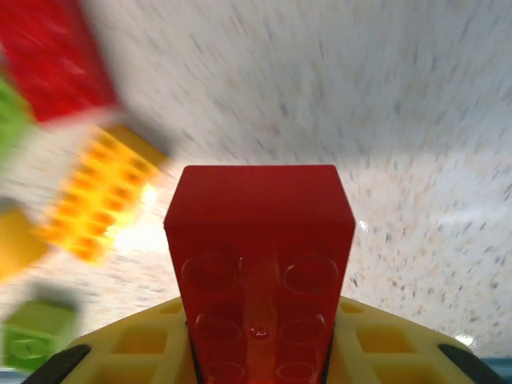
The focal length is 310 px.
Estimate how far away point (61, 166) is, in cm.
15.4
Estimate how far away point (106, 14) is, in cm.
13.1
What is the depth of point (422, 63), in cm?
13.3
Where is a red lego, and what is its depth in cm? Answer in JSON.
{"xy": [260, 235], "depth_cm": 5.2}
